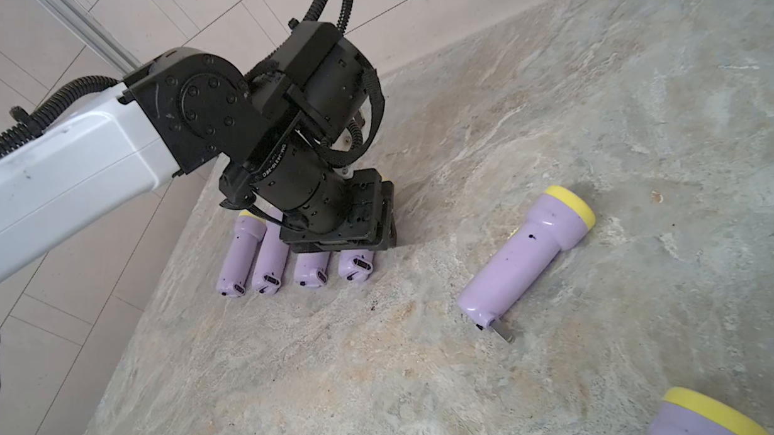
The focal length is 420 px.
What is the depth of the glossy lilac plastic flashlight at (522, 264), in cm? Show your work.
True size ≈ 12.2 cm
Edges: (477, 326), (574, 194)
Apparent size = √((574 − 477)² + (326 − 194)²) = 164 px
Distance from the camera = focal length × true size ÷ apparent size = 420 × 12.2 ÷ 164 = 31.2 cm
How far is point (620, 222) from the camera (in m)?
0.34
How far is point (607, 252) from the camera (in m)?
0.33
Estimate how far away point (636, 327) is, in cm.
29.6
